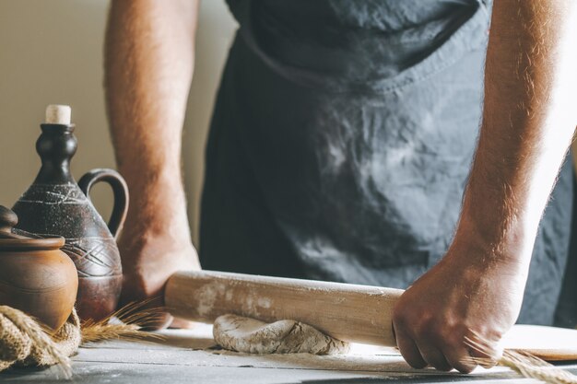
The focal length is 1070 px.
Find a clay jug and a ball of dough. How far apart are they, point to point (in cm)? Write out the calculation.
Clay jug: pixel (76, 215), depth ≈ 119.4 cm
Ball of dough: pixel (273, 337), depth ≈ 115.1 cm
Offset in the image plane ≈ 25.5 cm
Depth offset = 119.4 − 115.1 = 4.3 cm
Straight-line distance = √(offset in the image plane² + depth offset²) = √(25.5² + 4.3²) = 25.9 cm
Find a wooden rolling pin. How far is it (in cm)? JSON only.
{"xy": [286, 302], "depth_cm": 119.8}
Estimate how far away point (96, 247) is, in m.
1.199
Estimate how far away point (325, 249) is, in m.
1.591
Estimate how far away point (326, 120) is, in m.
1.572
